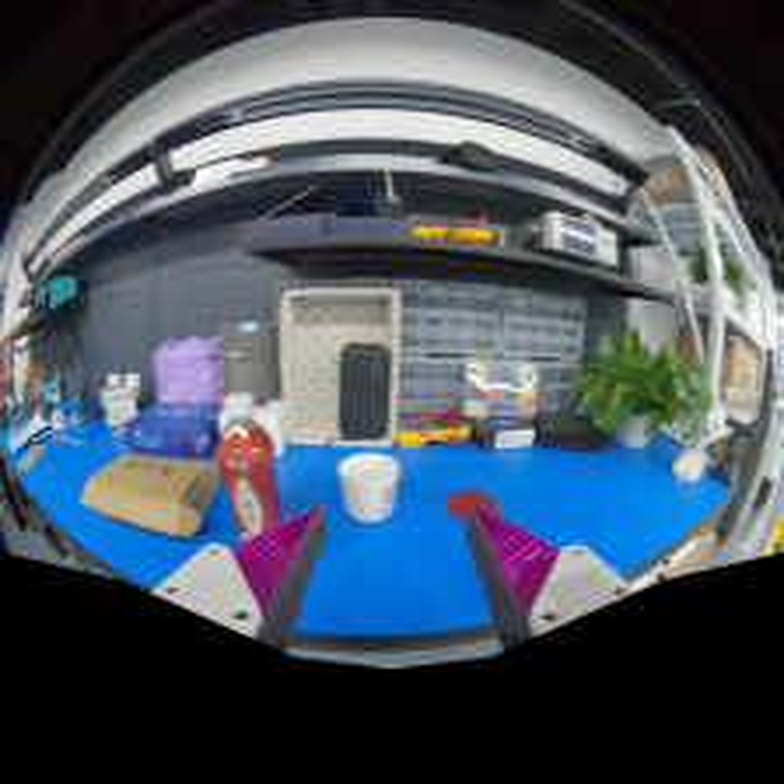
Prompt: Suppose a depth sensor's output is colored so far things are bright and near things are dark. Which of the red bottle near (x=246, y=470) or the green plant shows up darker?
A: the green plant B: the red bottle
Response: B

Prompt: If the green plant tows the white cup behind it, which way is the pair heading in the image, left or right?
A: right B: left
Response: A

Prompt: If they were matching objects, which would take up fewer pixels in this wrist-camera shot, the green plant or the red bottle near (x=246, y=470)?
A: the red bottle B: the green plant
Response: B

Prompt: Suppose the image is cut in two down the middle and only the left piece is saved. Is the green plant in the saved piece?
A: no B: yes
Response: A

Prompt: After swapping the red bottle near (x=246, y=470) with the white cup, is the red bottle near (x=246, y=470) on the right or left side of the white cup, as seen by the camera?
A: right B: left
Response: A

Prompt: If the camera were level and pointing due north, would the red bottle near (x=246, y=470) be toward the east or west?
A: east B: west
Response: B

